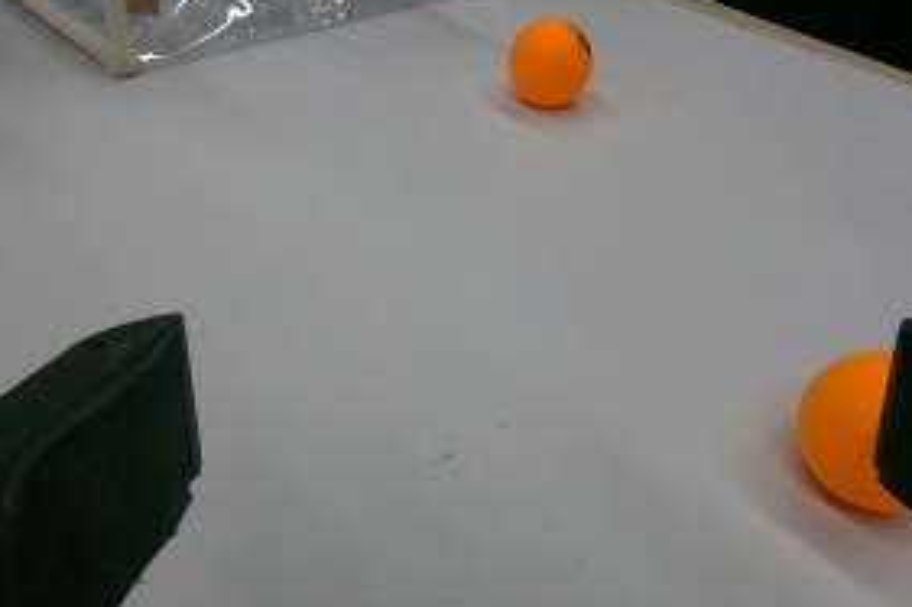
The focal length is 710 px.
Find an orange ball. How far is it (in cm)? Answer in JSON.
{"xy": [842, 397], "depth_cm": 17.2}
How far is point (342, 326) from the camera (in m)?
0.216
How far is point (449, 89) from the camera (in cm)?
34.8
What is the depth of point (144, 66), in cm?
33.5
